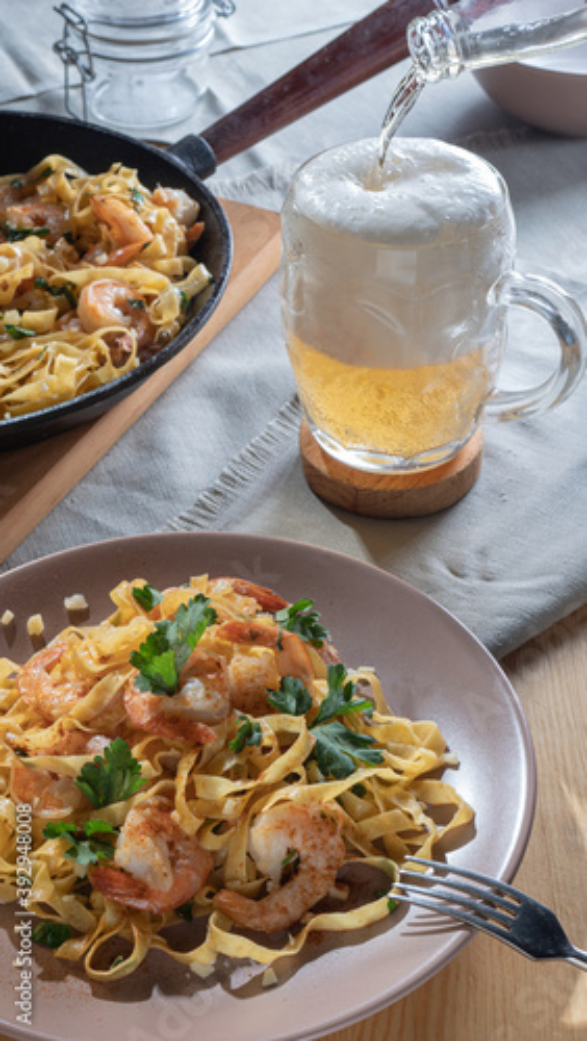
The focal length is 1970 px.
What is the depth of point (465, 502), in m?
1.056
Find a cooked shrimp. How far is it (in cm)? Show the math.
Location: (271, 858)
Edges: (248, 927), (323, 808)
Size in pixels = √((323 - 248)² + (927 - 808)²) = 141 px
Physical size ≈ 5.5 cm
Distance from the camera = focal length × physical size / size in pixels = 1970 × 5.5 / 141 = 76.8 cm
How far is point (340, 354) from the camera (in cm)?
96.2
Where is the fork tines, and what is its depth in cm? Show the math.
Location: (458, 896)
Edges: (400, 877), (515, 912)
Size in pixels = √((515 - 400)² + (912 - 877)²) = 120 px
Physical size ≈ 4.7 cm
Distance from the camera = focal length × physical size / size in pixels = 1970 × 4.7 / 120 = 77.2 cm
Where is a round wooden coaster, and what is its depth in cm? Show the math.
Location: (390, 486)
Edges: (304, 475), (473, 484)
Size in pixels = √((473 - 304)² + (484 - 475)²) = 169 px
Physical size ≈ 8.9 cm
Distance from the camera = focal length × physical size / size in pixels = 1970 × 8.9 / 169 = 103.7 cm
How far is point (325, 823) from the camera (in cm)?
78.4
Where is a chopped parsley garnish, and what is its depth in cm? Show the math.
Location: (338, 735)
Edges: (338, 665), (344, 775)
Size in pixels = √((344 - 338)² + (775 - 665)²) = 110 px
Physical size ≈ 4.6 cm
Distance from the camera = focal length × physical size / size in pixels = 1970 × 4.6 / 110 = 82.4 cm
